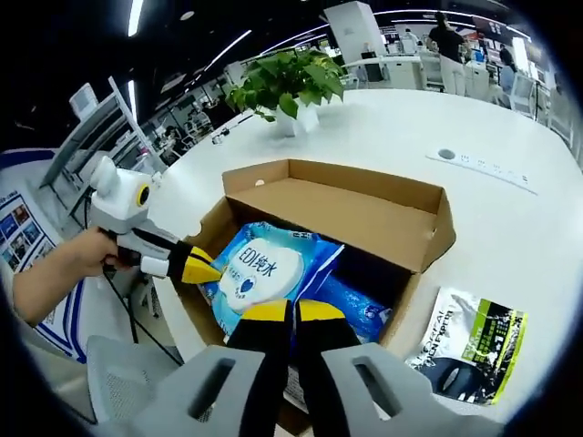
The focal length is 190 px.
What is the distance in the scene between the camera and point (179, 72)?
12.675 feet

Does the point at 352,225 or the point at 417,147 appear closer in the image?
the point at 352,225

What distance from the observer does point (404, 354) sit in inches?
5.31

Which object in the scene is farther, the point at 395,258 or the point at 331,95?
the point at 331,95

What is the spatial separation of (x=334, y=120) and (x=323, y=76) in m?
0.196

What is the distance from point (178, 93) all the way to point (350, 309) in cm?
680.7

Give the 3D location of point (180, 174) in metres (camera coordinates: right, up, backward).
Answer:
(-0.631, 0.233, -0.939)

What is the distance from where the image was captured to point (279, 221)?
0.222m

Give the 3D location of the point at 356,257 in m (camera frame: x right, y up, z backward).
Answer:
(0.057, -0.037, -0.162)

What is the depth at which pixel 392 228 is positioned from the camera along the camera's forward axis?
0.603 ft

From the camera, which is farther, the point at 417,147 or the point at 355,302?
the point at 417,147

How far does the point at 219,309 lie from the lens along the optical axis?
16.0 cm

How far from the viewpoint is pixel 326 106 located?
0.746m

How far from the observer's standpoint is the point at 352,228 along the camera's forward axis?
0.186 m

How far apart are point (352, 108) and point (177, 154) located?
16.874ft

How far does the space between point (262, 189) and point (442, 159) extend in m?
0.363

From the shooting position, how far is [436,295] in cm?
16.1
